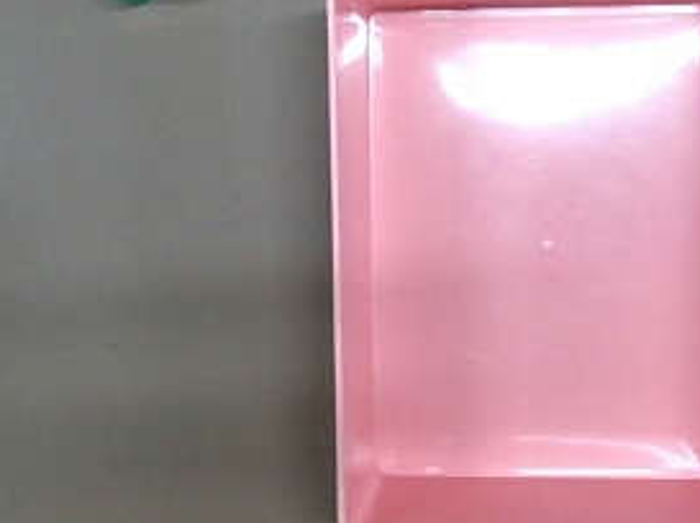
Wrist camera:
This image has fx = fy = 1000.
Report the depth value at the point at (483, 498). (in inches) Estimated at 24.2 in.
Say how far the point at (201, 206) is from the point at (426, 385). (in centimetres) It comes to 18.6 cm.
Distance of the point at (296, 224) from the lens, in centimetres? That's 63.9 cm.
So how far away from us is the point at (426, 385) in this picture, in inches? 25.4 in, roughly.
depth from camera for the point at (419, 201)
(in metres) Estimated at 0.627 m.
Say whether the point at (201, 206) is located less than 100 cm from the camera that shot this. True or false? True.
